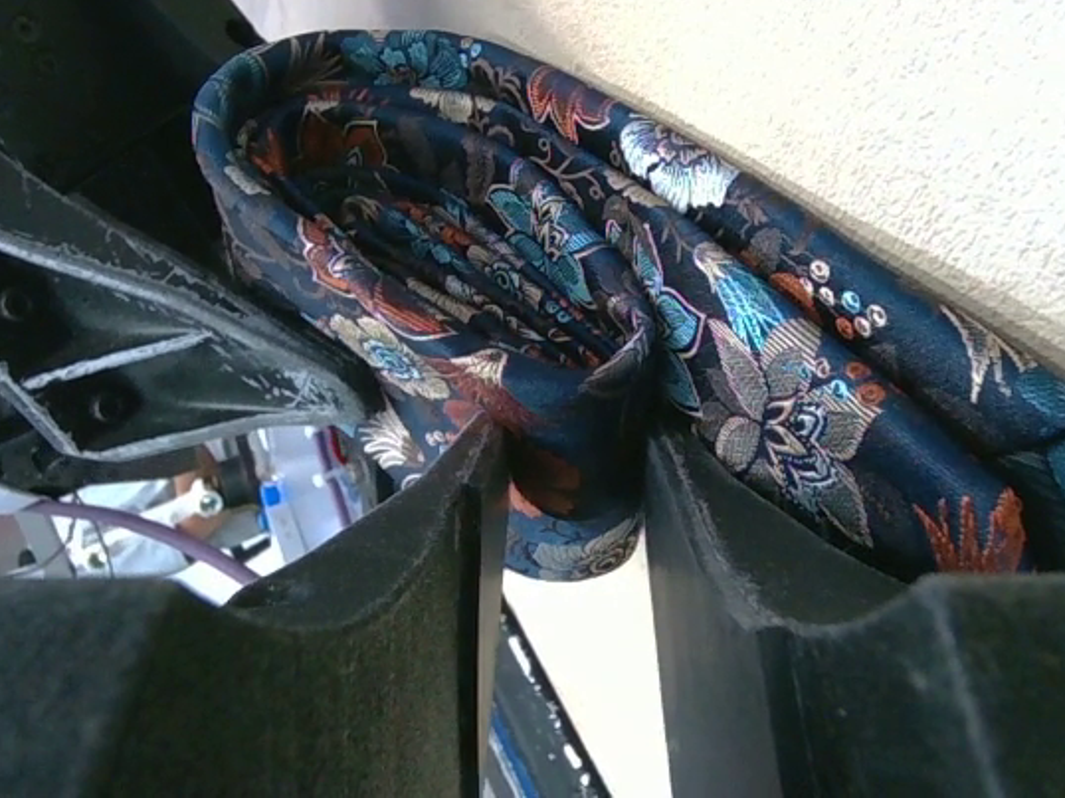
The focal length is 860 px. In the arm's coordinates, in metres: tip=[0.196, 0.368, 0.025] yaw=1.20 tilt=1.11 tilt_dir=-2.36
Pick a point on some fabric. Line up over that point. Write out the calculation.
Fabric: pixel (573, 284)
Spot straight below the gripper: (657, 399)
Gap right in the picture ~ -0.004 m
Gap up in the picture ~ 0.025 m
Picture right, in the arm's axes = (cos(yaw), sin(yaw)) = (cos(1.20), sin(1.20)) = (0.362, 0.932)
Picture up, in the arm's axes = (-sin(yaw), cos(yaw)) = (-0.932, 0.362)
Move = gap right * picture right + gap up * picture up = -0.004 * (0.362, 0.932) + 0.025 * (-0.932, 0.362) = (-0.025, 0.005) m
Goal = tip + move = (0.196, 0.368) + (-0.025, 0.005) = (0.171, 0.373) m
Length of the move = sqrt((-0.025)**2 + 0.005**2) = 0.025 m
Lined up before the move (within 0.02 m)? 0.025 >= 0.02, so no
